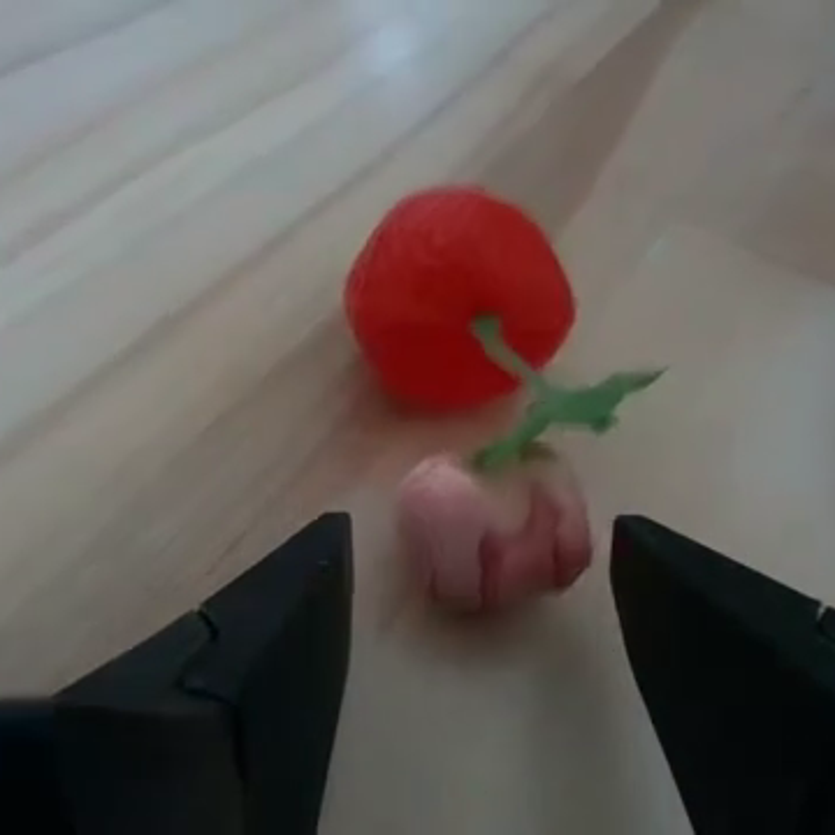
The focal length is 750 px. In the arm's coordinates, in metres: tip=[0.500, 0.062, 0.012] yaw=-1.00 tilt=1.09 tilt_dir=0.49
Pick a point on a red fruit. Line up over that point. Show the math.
Red fruit: at (458, 293)
Spot straight below the gripper: (484, 556)
Gap right in the picture ≈ -0.005 m
Gap up in the picture ≈ 0.038 m
Picture right, in the arm's axes = (cos(yaw), sin(yaw)) = (cos(-1.00), sin(-1.00)) = (0.540, -0.841)
Picture up, in the arm's axes = (-sin(yaw), cos(yaw)) = (0.841, 0.540)
Move = gap right × picture right + gap up × picture up = -0.005 × (0.540, -0.841) + 0.038 × (0.841, 0.540) = (0.029, 0.025) m
New position = tip + move = (0.500, 0.062) + (0.029, 0.025) = (0.529, 0.087) m
Length of the move = √(0.029² + 0.025²) = 0.038 m
Lined up before moving (within 0.02 m)? 0.038 ≥ 0.02, so no
